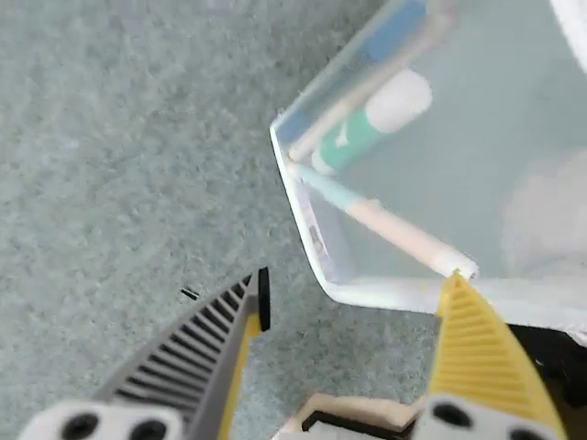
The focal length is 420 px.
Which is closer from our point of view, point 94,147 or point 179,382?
point 179,382

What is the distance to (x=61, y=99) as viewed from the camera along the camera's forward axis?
29.0 centimetres

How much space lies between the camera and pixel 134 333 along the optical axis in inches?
11.14

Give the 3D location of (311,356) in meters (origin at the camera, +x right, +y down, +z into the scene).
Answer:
(0.018, 0.094, 0.277)

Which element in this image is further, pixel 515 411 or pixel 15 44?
pixel 15 44

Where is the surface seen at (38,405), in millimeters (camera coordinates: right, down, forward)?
(-167, 130, 284)

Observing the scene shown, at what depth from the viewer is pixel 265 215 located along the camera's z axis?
11.06 inches

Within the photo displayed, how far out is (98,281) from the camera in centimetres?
28.5

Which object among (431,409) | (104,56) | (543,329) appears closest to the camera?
(431,409)

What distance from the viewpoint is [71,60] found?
0.291 m

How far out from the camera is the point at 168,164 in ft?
0.935

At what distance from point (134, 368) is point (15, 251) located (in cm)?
25.4

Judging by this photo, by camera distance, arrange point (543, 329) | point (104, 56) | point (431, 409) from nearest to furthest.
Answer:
1. point (431, 409)
2. point (543, 329)
3. point (104, 56)

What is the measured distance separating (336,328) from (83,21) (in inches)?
10.77

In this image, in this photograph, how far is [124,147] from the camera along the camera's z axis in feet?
0.941

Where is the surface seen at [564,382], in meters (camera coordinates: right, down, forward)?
(0.177, 0.106, 0.262)

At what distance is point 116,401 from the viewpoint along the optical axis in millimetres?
78

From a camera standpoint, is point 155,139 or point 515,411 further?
point 155,139

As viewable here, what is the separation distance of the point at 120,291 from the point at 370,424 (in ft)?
0.619

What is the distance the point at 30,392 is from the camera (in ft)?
0.935

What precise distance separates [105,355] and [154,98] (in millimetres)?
178

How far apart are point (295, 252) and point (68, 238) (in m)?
0.156

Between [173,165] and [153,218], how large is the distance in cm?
3.9
